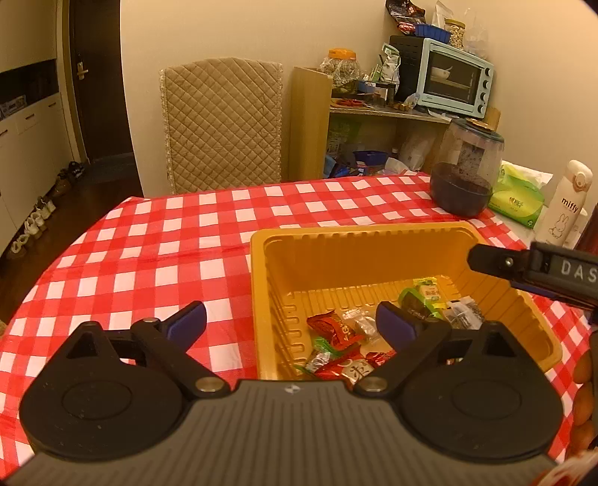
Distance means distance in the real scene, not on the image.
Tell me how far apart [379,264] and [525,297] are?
17.4cm

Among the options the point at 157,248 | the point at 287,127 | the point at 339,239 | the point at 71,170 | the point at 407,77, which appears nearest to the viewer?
the point at 339,239

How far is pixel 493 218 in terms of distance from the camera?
17.09 inches

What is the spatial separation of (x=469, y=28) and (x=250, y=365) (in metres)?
1.467

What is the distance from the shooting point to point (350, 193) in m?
0.475

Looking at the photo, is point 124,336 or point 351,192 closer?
point 124,336

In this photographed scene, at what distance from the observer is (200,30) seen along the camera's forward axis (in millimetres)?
846

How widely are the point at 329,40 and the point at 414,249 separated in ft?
3.602

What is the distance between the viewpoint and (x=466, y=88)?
3.118 feet

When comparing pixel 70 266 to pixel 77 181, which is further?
pixel 77 181

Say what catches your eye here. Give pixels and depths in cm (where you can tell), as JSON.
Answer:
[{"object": "yellow plastic tub", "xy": [359, 258], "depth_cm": 29.2}, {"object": "quilted chair", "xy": [221, 120], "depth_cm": 89.5}, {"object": "toaster oven", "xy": [454, 79], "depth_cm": 92.5}, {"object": "red-and-white checked tablecloth", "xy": [157, 254], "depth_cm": 32.4}, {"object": "small clear snack packet", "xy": [361, 323]}]

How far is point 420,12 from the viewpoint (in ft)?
2.992

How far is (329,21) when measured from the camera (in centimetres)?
92.8

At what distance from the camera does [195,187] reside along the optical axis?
0.991 metres

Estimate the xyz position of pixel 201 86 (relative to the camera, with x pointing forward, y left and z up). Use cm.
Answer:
(81.2, 30.4, 50.7)

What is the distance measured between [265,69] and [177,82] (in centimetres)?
30.8

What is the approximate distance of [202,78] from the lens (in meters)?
0.799

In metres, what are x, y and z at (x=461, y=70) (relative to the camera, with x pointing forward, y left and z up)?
(0.895, -0.749, 0.727)
